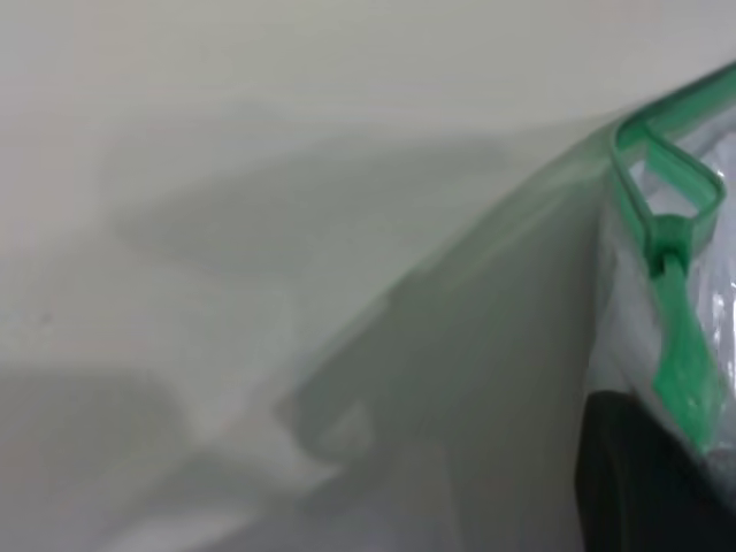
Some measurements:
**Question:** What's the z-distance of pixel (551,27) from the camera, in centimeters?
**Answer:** 22.6 cm or so.

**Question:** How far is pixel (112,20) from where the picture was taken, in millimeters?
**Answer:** Around 141 mm.

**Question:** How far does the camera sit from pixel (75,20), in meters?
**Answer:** About 0.136 m from the camera.

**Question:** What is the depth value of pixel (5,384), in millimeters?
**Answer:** Its depth is about 116 mm.

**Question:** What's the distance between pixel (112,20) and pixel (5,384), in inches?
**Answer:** approx 2.9 in

